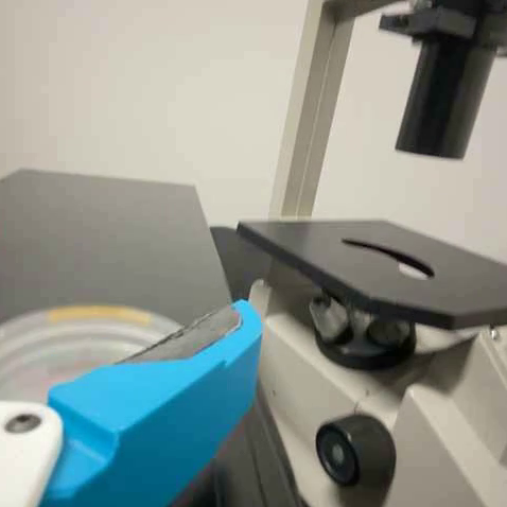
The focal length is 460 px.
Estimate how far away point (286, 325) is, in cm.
42.0
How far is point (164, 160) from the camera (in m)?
1.06
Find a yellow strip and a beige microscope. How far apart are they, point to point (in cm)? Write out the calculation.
Yellow strip: at (73, 312), depth ≈ 21.8 cm
Beige microscope: at (397, 365), depth ≈ 35.1 cm
Difference across the image ≈ 21.7 cm
Depth difference = 35.1 − 21.8 = 13.3 cm
Total distance = √(difference across the image² + depth difference²) = √(21.7² + 13.3²) = 25.5 cm
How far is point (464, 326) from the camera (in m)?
0.27
